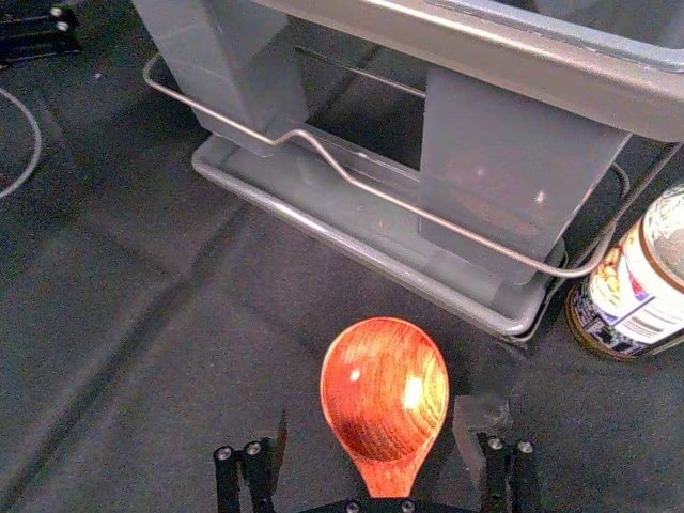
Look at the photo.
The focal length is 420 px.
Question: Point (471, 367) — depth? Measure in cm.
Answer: 22.0 cm.

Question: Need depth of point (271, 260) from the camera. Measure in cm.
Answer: 25.9 cm.

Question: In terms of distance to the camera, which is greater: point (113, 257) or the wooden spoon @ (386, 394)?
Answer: Point (113, 257).

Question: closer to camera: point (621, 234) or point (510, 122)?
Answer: Point (510, 122).

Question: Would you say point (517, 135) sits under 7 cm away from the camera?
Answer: Nope.

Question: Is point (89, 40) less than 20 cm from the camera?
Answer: Nope.

